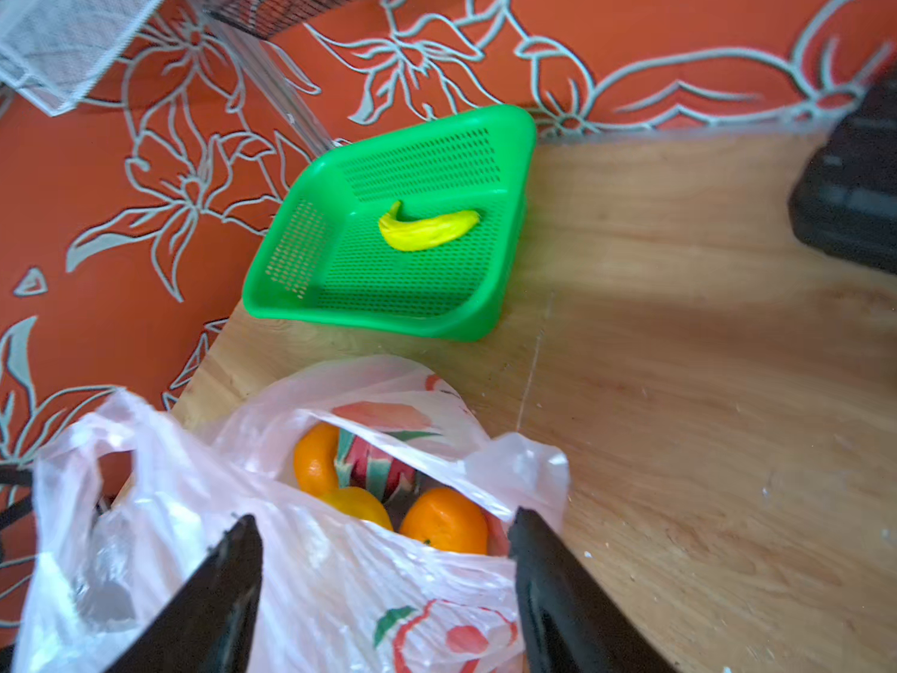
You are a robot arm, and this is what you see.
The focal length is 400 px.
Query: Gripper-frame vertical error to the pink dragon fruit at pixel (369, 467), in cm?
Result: down 18.8 cm
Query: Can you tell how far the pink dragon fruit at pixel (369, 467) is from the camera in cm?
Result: 34.7 cm
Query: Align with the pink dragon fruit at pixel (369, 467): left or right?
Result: left
